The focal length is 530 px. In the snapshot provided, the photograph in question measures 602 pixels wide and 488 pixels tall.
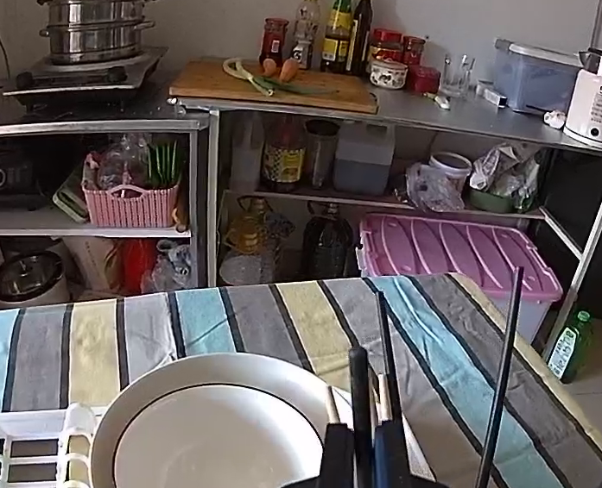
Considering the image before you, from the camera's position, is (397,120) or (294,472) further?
(397,120)

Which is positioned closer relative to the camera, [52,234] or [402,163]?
[52,234]

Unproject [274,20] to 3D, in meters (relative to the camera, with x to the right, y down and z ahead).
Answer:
(-0.084, -0.615, 1.368)

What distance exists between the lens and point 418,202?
58.47 inches

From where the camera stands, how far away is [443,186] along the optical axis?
4.746 feet

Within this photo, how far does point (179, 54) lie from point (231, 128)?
0.291 metres

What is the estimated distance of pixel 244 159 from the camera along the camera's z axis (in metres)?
1.427

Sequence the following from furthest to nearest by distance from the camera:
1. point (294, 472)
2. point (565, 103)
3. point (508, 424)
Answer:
point (565, 103) > point (508, 424) > point (294, 472)

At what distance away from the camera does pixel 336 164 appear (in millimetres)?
1460

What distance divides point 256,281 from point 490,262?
642 mm

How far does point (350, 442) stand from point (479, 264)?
4.397 feet

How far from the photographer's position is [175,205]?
116.5 cm

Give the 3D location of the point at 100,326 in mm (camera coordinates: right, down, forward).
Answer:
(-181, 70, 450)

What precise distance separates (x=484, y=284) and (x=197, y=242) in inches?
27.94

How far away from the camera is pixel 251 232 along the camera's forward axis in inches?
57.05

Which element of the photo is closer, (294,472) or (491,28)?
(294,472)

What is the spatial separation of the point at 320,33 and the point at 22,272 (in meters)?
1.037

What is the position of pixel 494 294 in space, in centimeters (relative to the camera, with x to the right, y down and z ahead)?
(47.4, 12.0, 124.4)

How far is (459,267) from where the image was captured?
1330 millimetres

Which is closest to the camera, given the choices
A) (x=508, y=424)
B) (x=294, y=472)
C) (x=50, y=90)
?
(x=294, y=472)

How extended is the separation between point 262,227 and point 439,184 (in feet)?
1.678

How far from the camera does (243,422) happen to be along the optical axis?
29.9cm

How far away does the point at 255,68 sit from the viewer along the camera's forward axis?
1.243 meters
